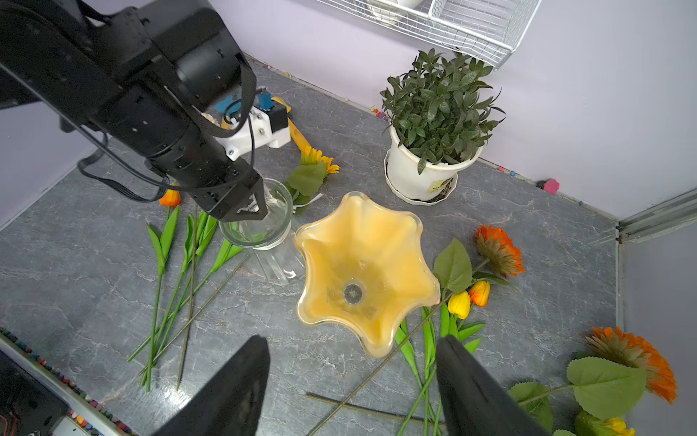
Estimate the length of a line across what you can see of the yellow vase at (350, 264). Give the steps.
Real size ≈ 15.0 cm
Edges: (295, 237), (433, 304)
Size in the image = √((433 − 295)² + (304 − 237)²) = 153 px
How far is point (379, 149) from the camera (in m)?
0.59
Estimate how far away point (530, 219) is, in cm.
53.7
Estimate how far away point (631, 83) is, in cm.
37.5
